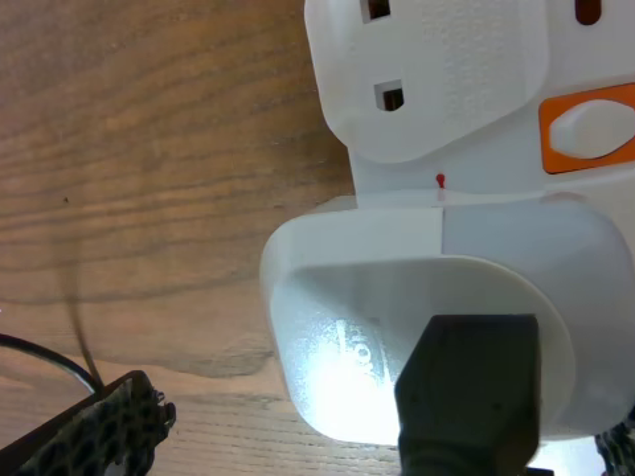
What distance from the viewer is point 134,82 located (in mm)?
153

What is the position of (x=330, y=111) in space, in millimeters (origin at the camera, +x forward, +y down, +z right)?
(100, -29, 3)

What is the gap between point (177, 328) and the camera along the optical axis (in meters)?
0.180

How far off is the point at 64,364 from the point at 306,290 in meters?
0.172

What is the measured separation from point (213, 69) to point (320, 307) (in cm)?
9.5

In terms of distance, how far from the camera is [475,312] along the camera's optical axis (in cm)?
7.0

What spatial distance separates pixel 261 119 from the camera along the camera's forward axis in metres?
0.139

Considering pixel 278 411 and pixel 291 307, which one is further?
pixel 278 411

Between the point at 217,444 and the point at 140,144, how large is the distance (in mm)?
129

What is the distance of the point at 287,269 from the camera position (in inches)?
3.31

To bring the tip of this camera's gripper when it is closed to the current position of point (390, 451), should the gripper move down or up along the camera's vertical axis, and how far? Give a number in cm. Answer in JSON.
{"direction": "down", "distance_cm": 4.5}

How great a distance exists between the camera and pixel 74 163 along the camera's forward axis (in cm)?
17.5

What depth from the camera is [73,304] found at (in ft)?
0.657

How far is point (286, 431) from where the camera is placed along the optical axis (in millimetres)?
173

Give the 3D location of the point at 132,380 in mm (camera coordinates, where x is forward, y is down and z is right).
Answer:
(91, 29, -37)

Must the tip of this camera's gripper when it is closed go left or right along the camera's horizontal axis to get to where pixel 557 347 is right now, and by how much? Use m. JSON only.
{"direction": "right", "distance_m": 0.031}

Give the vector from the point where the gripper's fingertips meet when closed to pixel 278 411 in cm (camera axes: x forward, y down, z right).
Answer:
(7.7, 3.4, -2.3)

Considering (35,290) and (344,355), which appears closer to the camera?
(344,355)

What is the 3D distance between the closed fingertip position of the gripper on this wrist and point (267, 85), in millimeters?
94

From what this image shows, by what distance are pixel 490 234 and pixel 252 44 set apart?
9.9 centimetres

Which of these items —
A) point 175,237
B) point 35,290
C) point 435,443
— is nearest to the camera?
point 435,443

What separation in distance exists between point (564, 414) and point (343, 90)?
79mm

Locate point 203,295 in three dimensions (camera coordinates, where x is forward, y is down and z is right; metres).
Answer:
(0.169, 0.022, -0.043)

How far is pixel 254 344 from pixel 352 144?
9.6 cm

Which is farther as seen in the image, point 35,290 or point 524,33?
point 35,290

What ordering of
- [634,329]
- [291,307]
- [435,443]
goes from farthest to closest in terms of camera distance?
[291,307], [634,329], [435,443]

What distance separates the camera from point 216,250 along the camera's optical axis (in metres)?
0.161
